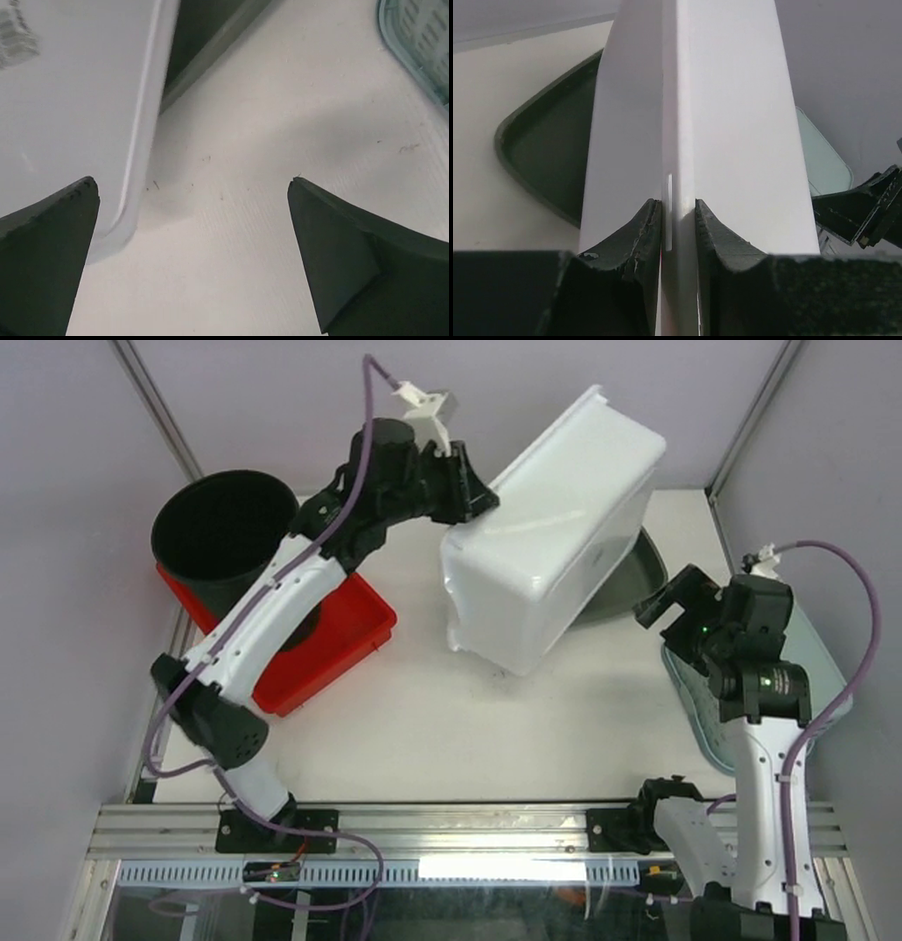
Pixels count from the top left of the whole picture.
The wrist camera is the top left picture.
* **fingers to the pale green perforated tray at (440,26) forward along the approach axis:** 9.1 cm
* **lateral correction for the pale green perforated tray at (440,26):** right
